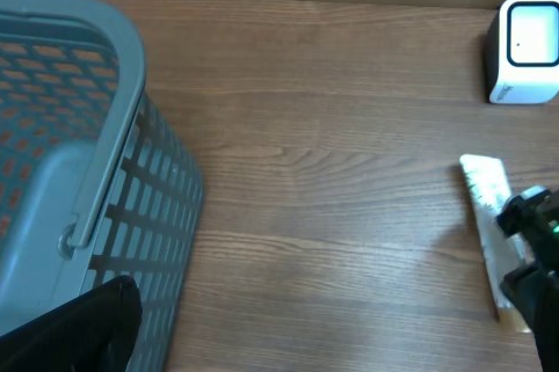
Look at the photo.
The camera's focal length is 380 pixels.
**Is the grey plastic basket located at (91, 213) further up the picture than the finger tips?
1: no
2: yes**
2

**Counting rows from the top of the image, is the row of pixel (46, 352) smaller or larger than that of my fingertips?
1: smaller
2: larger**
2

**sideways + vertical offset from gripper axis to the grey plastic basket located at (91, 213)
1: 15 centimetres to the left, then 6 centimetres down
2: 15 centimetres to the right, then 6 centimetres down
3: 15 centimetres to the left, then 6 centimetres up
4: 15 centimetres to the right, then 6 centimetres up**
1

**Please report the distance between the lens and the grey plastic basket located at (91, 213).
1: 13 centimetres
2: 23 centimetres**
2

